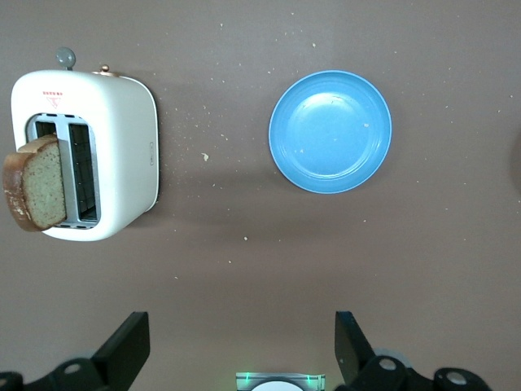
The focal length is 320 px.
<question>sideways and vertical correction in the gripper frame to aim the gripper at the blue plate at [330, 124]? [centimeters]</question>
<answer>right: 12.1 cm, up: 15.4 cm</answer>
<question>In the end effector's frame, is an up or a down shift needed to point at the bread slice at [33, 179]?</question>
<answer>up</answer>
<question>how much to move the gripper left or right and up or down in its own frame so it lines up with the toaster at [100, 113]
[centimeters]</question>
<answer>left: 18.8 cm, up: 14.7 cm</answer>
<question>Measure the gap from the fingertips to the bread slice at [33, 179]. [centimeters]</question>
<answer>32.6 cm</answer>
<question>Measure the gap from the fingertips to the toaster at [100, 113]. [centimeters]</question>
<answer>33.2 cm</answer>
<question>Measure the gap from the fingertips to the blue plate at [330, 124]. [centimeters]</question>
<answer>42.2 cm</answer>
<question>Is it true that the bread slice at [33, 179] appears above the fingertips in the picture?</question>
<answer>yes</answer>
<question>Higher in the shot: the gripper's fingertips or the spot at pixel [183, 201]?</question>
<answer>the spot at pixel [183, 201]</answer>
